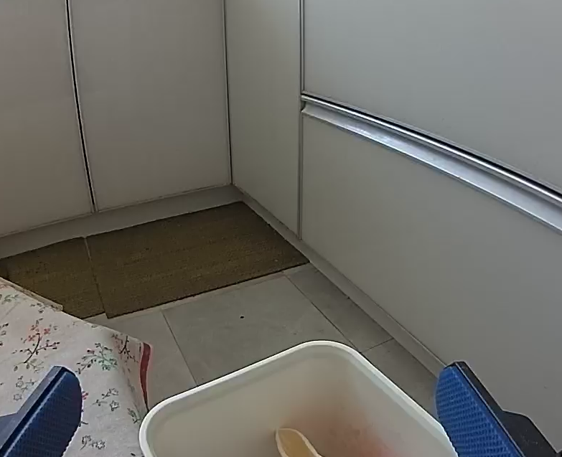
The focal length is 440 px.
How far does the spot at (553, 209) lie from the point of view of this shot?
0.418 m

What distance separates the spot at (498, 76) from the camera?
0.444 m

camera to the spot at (438, 58) distance pls
0.519 m

If I'm looking through this camera, how far away is the spot at (531, 350)?
0.473 m

Could you estimate how much farther the spot at (499, 110) is from the camera than the spot at (118, 455)?
0.150 m

Kindly provide the distance between the spot at (498, 76) and the spot at (438, 58).
0.099 m

What's the range from the camera to the spot at (378, 181)?
0.694 m

